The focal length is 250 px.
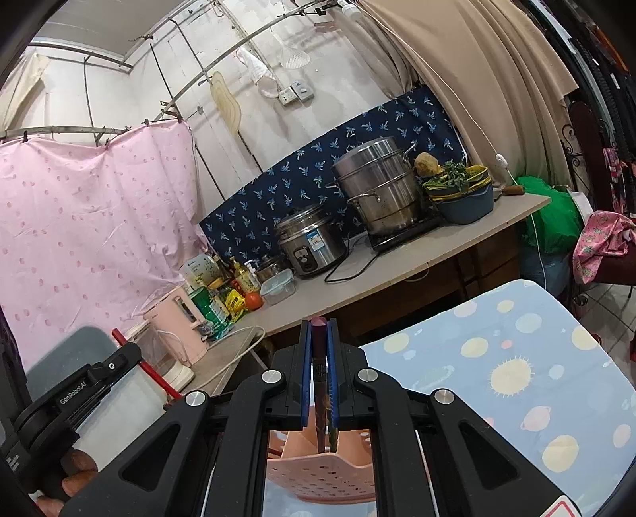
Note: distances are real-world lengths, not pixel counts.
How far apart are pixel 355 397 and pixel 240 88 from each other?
1.567m

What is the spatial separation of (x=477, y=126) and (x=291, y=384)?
1189 millimetres

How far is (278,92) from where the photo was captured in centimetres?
92.0

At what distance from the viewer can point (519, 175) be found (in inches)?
34.79

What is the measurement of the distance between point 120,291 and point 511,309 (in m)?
1.136

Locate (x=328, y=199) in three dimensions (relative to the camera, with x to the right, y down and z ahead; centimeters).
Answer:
(4.3, -33.5, 117.9)

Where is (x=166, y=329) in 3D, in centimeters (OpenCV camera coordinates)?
(-50.1, 20.3, 67.8)

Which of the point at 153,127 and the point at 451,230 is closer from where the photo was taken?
the point at 451,230

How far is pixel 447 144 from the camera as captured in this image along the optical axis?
900mm

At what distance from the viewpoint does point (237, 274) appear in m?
1.169

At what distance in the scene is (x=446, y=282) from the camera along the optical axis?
0.751 meters

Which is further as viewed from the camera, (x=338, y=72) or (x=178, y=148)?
(x=178, y=148)

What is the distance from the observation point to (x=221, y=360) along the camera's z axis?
2.115ft

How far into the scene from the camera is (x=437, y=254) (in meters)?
0.629

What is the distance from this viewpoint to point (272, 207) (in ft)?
4.026

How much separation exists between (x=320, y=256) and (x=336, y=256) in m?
0.071

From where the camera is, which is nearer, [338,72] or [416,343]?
[416,343]
